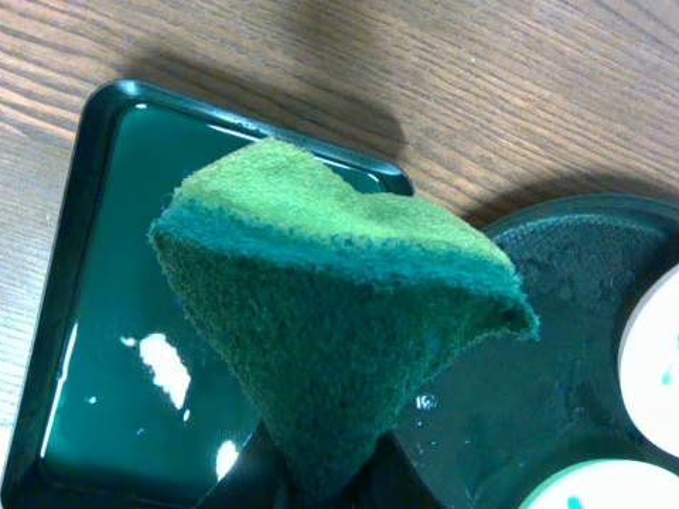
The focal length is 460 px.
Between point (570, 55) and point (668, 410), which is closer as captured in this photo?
point (570, 55)

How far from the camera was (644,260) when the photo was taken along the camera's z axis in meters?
0.348

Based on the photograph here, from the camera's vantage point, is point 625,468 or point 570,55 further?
point 625,468

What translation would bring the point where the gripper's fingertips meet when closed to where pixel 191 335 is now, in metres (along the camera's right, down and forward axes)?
(-0.093, 0.020, 0.205)

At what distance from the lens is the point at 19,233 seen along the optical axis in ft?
0.888

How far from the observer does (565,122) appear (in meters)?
0.322

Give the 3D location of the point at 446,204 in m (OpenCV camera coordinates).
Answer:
(0.073, -0.034, 0.317)

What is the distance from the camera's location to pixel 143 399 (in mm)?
302

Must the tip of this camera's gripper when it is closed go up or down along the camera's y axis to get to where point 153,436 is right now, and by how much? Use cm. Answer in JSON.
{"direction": "down", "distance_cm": 9.1}

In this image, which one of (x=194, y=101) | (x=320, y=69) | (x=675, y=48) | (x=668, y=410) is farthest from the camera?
(x=668, y=410)

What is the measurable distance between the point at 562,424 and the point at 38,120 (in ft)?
1.391

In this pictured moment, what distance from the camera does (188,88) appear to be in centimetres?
27.4

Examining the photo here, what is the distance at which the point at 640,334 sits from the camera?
344 mm

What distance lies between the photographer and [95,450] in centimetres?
30.2

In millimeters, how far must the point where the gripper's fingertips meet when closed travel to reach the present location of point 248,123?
207

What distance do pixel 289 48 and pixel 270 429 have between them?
0.261 metres

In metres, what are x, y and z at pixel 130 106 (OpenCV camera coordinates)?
(-0.121, -0.086, 0.262)

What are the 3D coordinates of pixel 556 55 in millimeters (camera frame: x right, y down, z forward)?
(146, -134, 312)

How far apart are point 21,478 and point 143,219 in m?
0.179

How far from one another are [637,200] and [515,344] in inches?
5.21

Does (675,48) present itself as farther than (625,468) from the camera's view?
No

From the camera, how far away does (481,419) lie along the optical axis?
0.350 meters

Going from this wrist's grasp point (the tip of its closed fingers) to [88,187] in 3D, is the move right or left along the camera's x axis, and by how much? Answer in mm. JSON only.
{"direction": "left", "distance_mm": 139}

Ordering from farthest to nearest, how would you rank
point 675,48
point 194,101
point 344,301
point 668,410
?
point 668,410 → point 675,48 → point 194,101 → point 344,301

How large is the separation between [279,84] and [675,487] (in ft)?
1.430

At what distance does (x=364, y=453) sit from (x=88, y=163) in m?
0.243

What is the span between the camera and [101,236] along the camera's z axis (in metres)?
0.277
